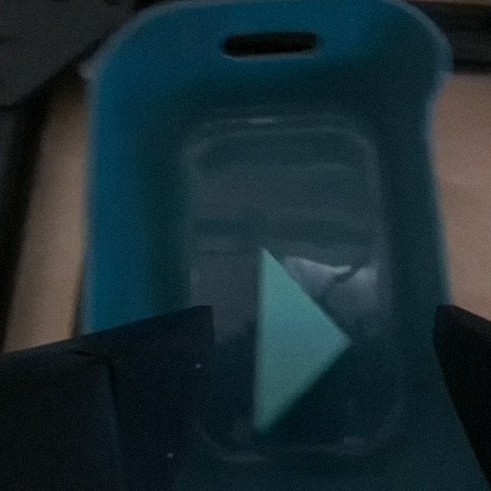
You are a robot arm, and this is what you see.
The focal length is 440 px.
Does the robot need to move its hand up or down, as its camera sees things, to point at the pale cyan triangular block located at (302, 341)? Down
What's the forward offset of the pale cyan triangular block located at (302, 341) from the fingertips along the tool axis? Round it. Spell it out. Four centimetres
